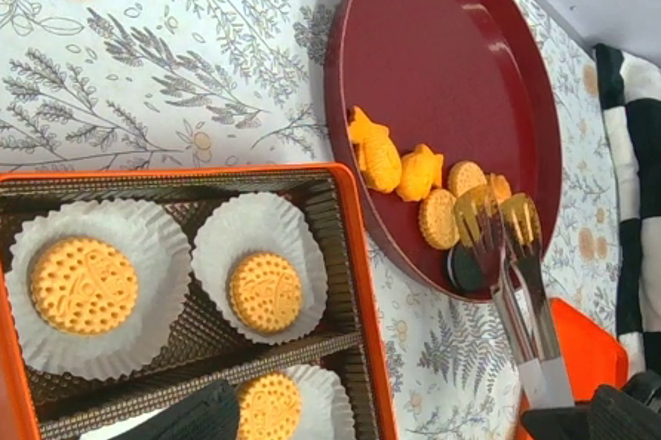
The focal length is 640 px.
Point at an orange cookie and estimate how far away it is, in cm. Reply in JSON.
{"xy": [82, 282], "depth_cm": 30.2}
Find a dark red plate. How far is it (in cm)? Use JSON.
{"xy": [436, 60], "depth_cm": 54.0}
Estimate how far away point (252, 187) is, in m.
0.357
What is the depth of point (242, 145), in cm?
39.3
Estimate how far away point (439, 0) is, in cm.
54.5
